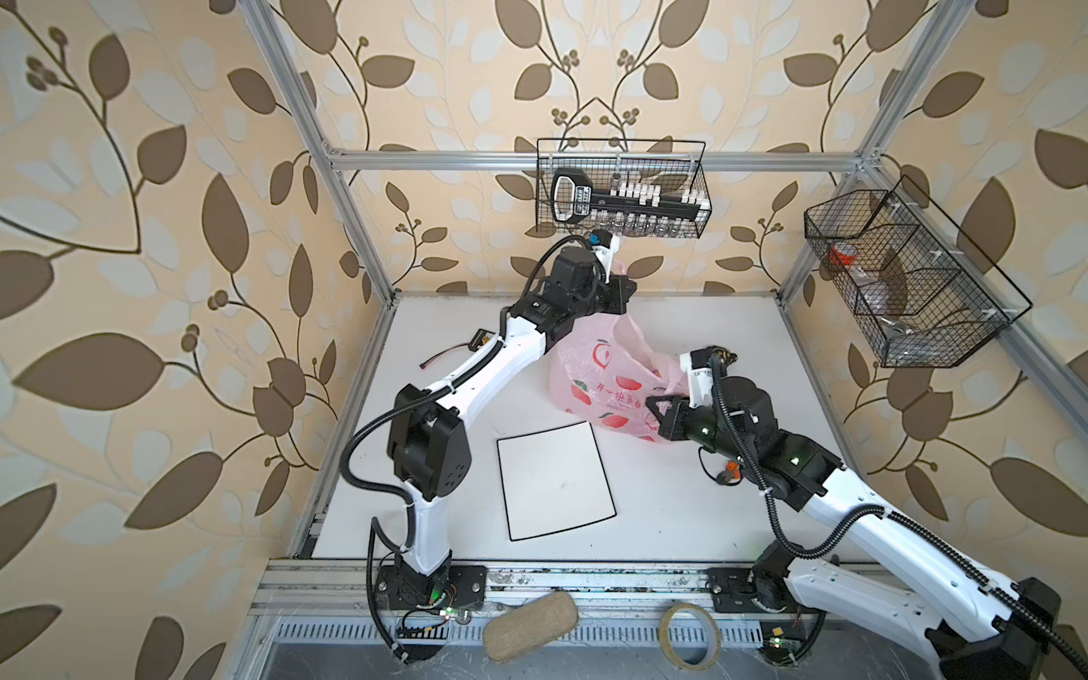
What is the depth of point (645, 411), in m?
0.873
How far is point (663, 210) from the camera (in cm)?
85.0
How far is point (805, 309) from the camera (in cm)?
118.4
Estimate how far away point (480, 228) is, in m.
1.095
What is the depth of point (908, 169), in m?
0.834
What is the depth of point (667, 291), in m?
1.261
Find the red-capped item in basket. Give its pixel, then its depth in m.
(844, 256), 0.904 m
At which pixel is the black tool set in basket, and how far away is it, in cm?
(621, 208), 86.7 cm
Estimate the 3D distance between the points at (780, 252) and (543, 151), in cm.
69.7
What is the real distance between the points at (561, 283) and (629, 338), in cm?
27.0
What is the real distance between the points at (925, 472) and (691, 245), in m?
0.701
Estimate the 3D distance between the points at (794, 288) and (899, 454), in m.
0.519
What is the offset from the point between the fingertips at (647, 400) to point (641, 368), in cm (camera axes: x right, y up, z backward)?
-0.2, 5.3, -5.4
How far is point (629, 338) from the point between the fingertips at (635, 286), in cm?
11.0
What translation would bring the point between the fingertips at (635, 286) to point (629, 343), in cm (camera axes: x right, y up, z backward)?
-0.5, -11.1, -4.2
